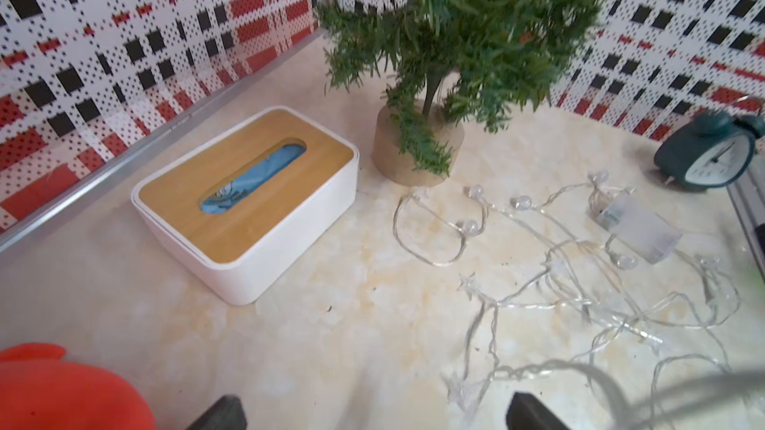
If you rotated the image a full 360 degrees, which side of the tree would the wooden lid be on, right or left? Left.
Suppose I flip the picture like a mirror. Where does the wooden lid land relative to the tree: right or left? Right.
Cropping away the lower part of the picture bit by bit, which of the tree or the wooden lid is the last to remain? The tree.
